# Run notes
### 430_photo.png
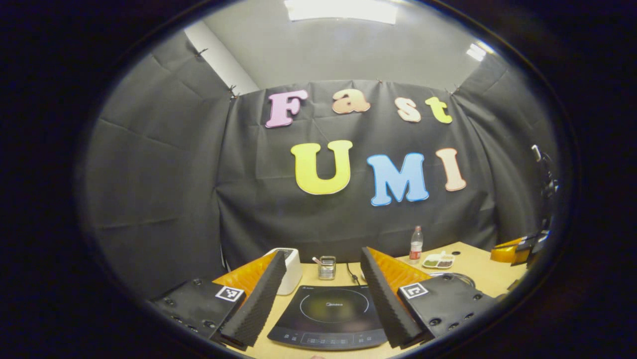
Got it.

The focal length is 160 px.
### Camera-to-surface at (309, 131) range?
That's 96.8cm.

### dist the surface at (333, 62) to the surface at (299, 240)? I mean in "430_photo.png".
About 275.2cm.

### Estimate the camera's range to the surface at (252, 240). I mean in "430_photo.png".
Looks like 87.6cm.

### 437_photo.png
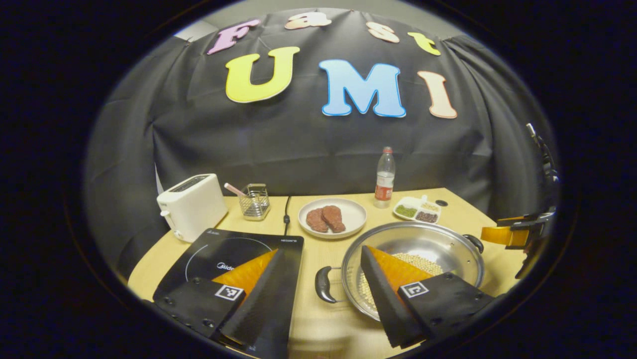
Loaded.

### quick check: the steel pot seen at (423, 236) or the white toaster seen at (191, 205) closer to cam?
Should be the steel pot.

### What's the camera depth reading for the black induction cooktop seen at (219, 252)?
It's about 27.7cm away.

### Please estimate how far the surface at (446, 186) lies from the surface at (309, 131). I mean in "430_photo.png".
About 99.9cm apart.

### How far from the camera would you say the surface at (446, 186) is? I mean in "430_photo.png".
Depth: 80.2cm.

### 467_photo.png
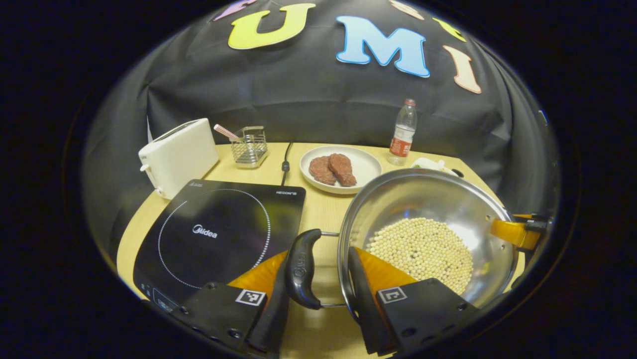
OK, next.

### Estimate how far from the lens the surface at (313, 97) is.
Around 47.6cm.

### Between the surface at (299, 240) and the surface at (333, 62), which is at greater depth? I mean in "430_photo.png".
the surface at (333, 62)

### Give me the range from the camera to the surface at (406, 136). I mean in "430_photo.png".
Roughly 90.6cm.

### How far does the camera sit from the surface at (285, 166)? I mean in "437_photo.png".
Approximately 65.4cm.

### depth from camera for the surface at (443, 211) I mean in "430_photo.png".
77.6cm from the camera.

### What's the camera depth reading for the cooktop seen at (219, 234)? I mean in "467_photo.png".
18.9cm or so.

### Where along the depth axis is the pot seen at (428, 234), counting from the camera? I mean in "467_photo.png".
That's 19.7cm.

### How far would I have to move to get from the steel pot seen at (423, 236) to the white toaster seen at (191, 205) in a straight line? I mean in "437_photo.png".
~62.8cm

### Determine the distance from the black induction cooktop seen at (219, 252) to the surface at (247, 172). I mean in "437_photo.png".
They're about 45.2cm apart.

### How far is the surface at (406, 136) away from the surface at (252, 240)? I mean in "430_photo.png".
approx 125.6cm

